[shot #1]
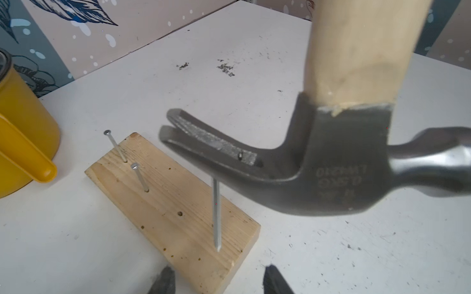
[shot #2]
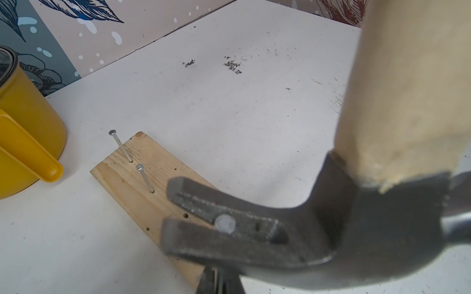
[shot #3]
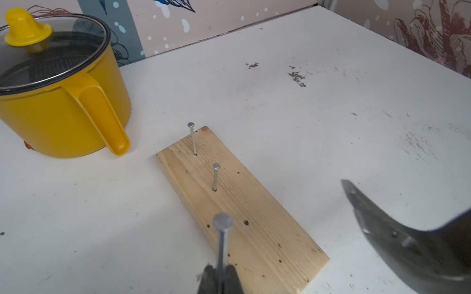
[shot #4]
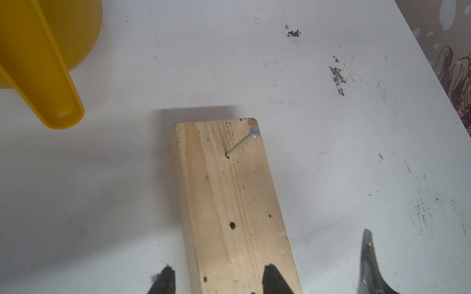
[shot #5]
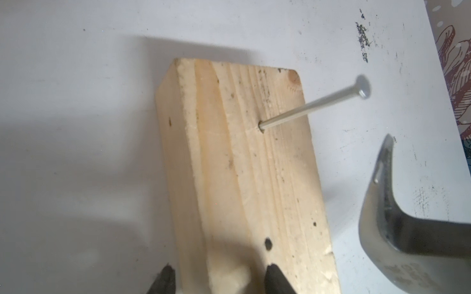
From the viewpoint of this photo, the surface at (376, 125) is 0.267 metres away.
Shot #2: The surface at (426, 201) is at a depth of 0.064 metres.
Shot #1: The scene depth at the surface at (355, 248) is 0.236 metres.
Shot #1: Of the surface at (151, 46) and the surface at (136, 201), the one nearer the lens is the surface at (136, 201).
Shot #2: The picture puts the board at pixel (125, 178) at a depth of 0.238 metres.
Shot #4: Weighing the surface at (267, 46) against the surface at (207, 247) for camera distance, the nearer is the surface at (207, 247).
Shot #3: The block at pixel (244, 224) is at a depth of 0.216 metres.
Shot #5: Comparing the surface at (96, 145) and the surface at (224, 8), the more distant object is the surface at (224, 8).
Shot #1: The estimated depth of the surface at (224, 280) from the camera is 0.180 metres.
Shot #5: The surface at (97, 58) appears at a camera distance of 0.107 metres.
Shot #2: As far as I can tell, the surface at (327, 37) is 0.495 metres from the camera.
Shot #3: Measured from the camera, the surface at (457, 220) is 0.100 metres away.
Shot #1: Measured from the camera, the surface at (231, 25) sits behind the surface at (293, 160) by 0.484 metres.
